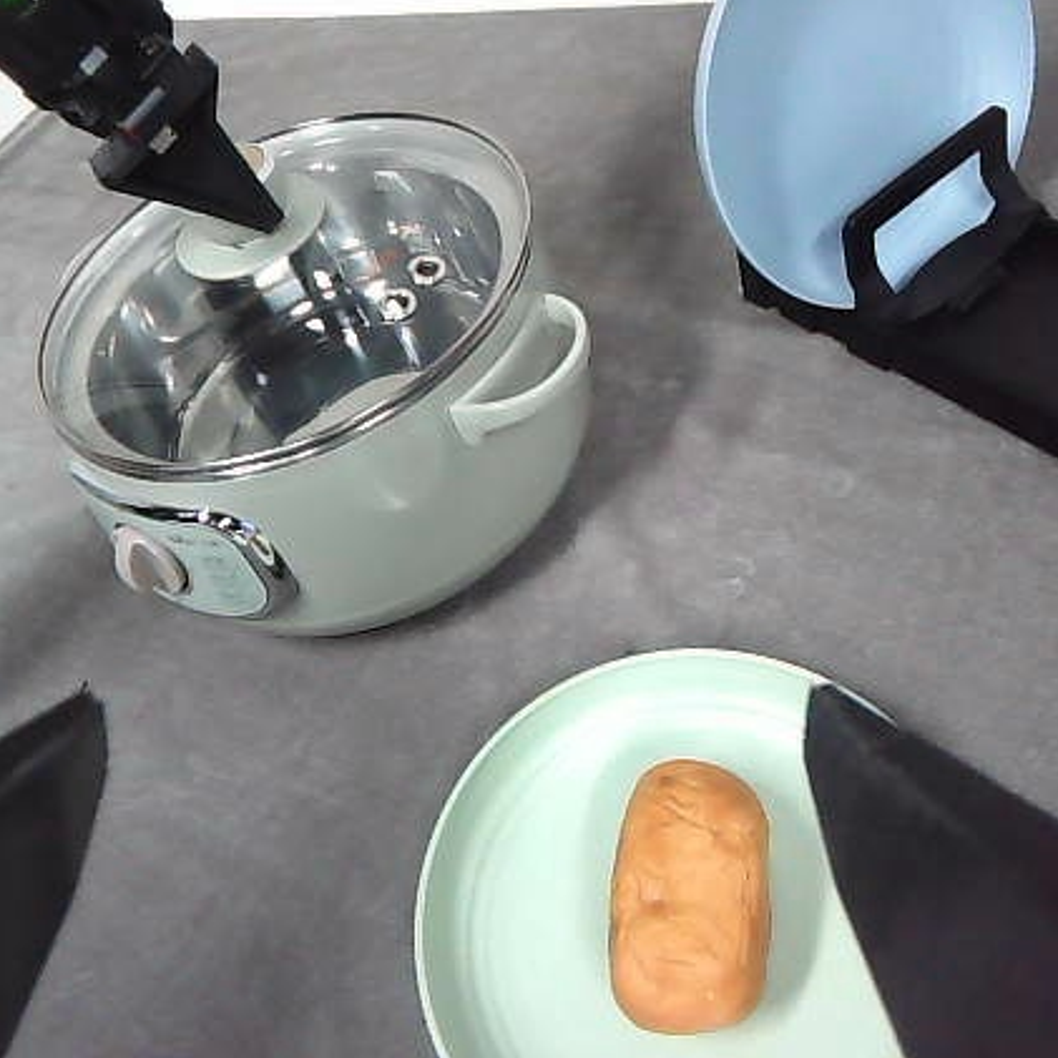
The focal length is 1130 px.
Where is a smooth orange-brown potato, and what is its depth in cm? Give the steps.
Location: (689, 908)
Endpoints: (611, 895), (767, 895)
Size in pixels = 767 − 611 = 156 px
Physical size ≈ 5.0 cm
Distance from the camera = focal length × physical size / size in pixels = 1130 × 5.0 / 156 = 36.2 cm
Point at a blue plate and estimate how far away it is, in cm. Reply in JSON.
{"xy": [873, 18], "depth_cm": 54.6}
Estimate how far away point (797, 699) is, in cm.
44.1
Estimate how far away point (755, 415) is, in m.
0.564
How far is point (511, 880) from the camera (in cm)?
43.6
